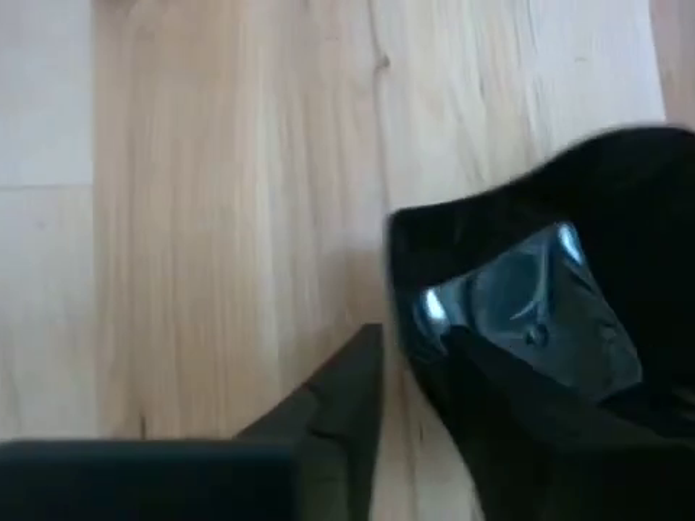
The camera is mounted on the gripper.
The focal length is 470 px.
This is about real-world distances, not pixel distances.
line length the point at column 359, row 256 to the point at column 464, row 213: 3.0cm
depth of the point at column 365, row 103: 13.1cm
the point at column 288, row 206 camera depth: 12.4cm
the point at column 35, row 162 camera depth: 11.6cm
